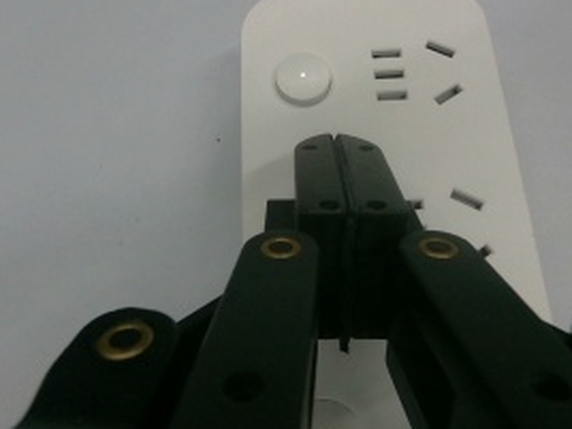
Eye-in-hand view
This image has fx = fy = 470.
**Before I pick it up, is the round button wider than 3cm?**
nope

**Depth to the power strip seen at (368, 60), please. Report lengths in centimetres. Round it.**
13cm

